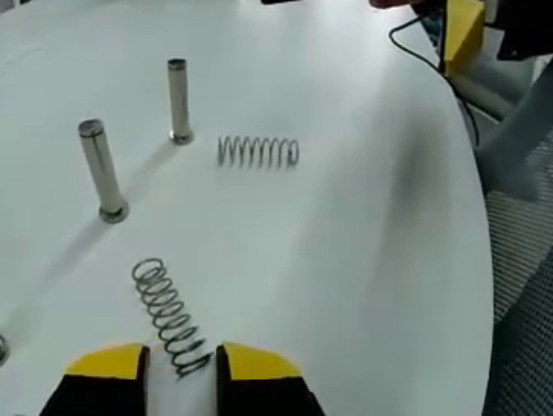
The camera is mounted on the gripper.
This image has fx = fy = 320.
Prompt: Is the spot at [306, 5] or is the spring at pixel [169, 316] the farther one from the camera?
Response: spot at [306, 5]

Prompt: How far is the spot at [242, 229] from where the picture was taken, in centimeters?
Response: 16.8

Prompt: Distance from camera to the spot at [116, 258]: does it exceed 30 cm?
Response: no

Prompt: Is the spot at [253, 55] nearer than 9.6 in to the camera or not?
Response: no

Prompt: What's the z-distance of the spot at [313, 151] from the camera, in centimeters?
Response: 22.4

